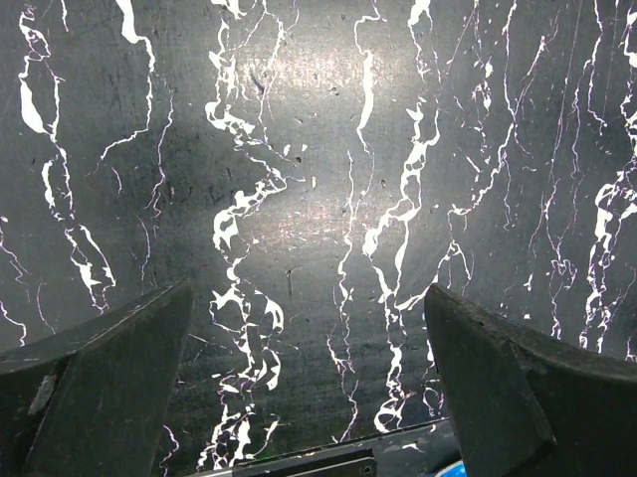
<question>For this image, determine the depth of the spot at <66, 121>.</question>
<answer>21.8cm.</answer>
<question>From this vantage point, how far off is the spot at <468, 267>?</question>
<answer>31.8cm.</answer>
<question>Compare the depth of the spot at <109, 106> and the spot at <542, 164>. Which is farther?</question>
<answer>The spot at <542, 164>.</answer>
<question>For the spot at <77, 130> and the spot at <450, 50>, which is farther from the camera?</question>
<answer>The spot at <450, 50>.</answer>
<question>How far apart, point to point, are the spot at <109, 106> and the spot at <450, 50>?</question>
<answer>21.9cm.</answer>
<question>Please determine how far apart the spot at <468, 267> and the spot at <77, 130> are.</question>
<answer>29.3cm.</answer>
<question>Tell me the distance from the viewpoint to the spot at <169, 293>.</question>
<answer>12.8cm.</answer>
